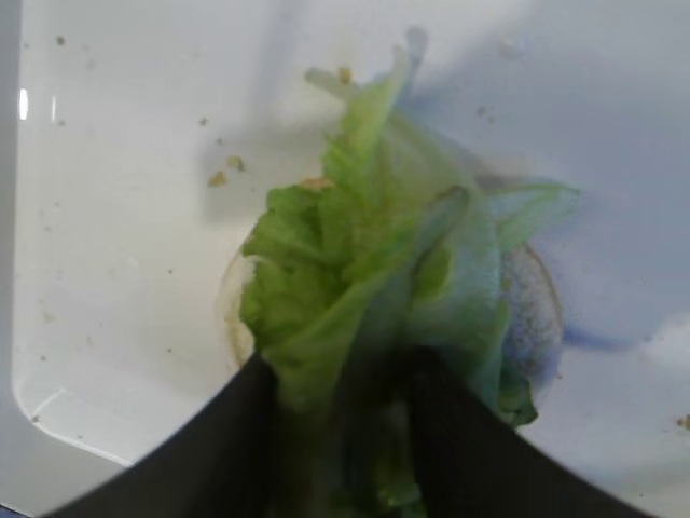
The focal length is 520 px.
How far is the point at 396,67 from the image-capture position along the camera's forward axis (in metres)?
0.121

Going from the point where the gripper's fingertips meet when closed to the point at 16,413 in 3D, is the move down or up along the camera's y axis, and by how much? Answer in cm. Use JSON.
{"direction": "down", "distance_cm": 2.8}

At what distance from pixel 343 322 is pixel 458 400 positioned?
25mm

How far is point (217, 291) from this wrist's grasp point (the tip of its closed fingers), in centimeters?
5.5

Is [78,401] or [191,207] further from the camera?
[78,401]

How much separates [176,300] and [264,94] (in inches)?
2.69

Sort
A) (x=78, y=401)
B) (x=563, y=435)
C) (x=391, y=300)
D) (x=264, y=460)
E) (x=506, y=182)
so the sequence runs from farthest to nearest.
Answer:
(x=78, y=401) > (x=563, y=435) > (x=506, y=182) > (x=391, y=300) > (x=264, y=460)

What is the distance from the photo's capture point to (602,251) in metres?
0.129

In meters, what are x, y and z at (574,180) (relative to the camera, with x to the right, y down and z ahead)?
(0.053, -0.014, 0.123)

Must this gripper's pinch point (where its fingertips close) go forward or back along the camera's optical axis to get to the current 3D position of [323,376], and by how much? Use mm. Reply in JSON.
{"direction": "back", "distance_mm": 21}

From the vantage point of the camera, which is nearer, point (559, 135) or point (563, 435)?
point (559, 135)

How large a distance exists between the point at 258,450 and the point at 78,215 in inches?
4.20

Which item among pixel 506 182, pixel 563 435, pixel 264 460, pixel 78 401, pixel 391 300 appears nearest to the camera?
pixel 264 460

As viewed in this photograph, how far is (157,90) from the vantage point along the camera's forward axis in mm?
134

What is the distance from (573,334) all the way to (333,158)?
0.258ft

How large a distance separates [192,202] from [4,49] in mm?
60

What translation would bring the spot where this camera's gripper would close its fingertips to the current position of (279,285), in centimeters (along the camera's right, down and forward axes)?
(-1.4, -2.4, -1.1)

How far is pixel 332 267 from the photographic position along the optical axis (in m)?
0.108

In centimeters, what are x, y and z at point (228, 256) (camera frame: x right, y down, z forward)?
(-3.4, 0.4, 14.9)

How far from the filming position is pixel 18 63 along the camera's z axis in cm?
13.8

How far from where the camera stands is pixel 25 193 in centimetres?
15.3

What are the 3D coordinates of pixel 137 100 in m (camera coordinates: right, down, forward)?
(-0.054, -0.036, 0.136)

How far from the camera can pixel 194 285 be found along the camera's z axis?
0.507 feet

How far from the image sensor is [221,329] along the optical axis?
15.7 centimetres

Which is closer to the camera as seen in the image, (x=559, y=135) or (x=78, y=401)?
(x=559, y=135)

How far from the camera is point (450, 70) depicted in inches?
4.70

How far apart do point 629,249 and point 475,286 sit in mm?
46
